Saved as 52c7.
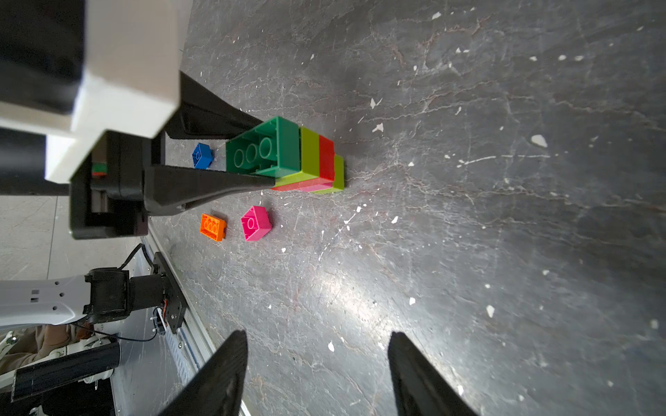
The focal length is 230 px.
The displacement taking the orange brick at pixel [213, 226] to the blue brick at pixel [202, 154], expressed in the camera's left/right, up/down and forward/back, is 0.031 m to the left, 0.114 m up and 0.025 m forward.
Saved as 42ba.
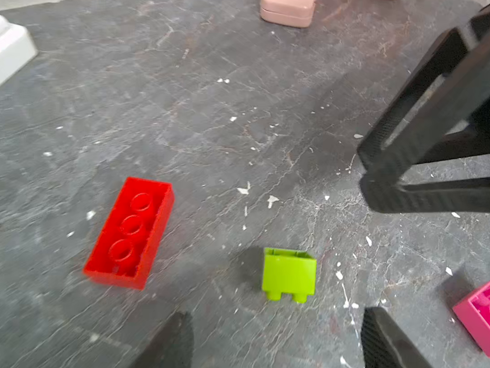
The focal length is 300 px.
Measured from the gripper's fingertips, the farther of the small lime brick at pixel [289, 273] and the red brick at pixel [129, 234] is the red brick.
